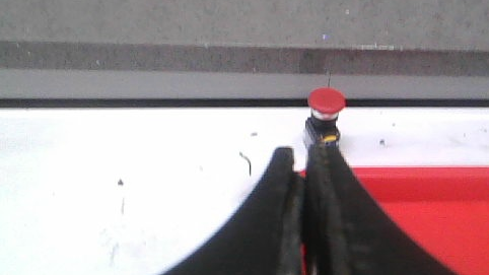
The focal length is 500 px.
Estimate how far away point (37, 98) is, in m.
0.575
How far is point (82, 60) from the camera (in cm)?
53.2
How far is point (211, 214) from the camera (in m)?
0.473
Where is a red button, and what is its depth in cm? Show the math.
Pixel: (325, 99)
Edge pixels: (308, 100), (344, 100)
Apparent size = 344 - 308 = 36 px
Physical size ≈ 3.6 cm
Distance = focal length × physical size / apparent size = 500 × 3.6 / 36 = 50.0 cm
